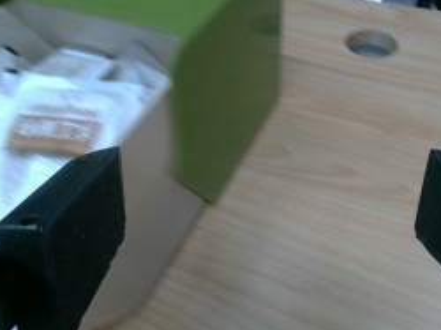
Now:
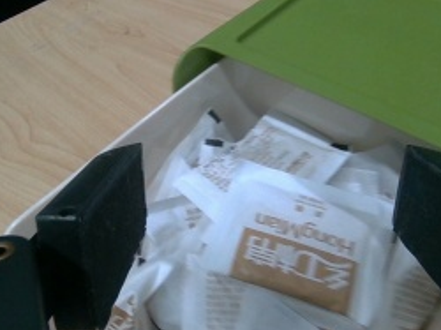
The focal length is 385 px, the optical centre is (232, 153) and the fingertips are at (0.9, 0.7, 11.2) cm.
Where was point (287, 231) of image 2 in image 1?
[51, 112]
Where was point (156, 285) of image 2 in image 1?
out of view
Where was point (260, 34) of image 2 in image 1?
out of view
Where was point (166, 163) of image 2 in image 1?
out of view
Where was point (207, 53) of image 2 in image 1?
out of view
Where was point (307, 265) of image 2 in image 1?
[64, 130]
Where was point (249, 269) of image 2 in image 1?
[21, 140]
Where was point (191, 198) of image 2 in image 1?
out of view
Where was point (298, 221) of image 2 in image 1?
[61, 104]
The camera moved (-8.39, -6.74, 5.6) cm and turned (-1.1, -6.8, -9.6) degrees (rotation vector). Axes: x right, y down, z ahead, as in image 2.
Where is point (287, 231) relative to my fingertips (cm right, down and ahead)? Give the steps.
In image 1: (51, 112)
Lens distortion: small
Corrected for the turn = (51, 112) rotated by (1.1, 6.8, 9.6) degrees = (113, 82)
Parallax in x = 113 - 287 = -174 px
Pixels from centre = 113 - 232 = -119 px
Depth = (focal length * move right - pixels from centre * move ahead) / parallax = (385 * (-8.39) - (-119) * 5.6) / (-174) = (-3230.15 - (-666.4)) / (-174) = -2563.75 / (-174) = 14.7 cm
Right of the camera = (x - centre x) * depth / focal length = (287 - 232) * 14.7 / 385 = 2.1 cm
Down from the camera = (y - centre y) * depth / focal length = (231 - 153) * 14.7 / 385 = 3.0 cm
Offset = (right, down, depth) - fingertips = (2.1, 3.0, 14.7) - (0.9, 0.7, 11.2) = (1.2, 2.3, 3.5) cm
Would the fingertips close on that exact spot? no
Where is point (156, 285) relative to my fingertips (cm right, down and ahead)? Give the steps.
In image 1: out of view, so can't triangulate
Depth by eye ≈ 15.0 cm
Right of the camera = (x - centre x) * depth / focal length = (156 - 232) * 15.0 / 385 = -3.0 cm
Down from the camera = (y - centre y) * depth / focal length = (285 - 153) * 15.0 / 385 = 5.1 cm
Offset = (right, down, depth) - fingertips = (-3.0, 5.1, 15.0) - (0.9, 0.7, 11.2) = (-3.9, 4.4, 3.8) cm
Would the fingertips close on that exact spot? no
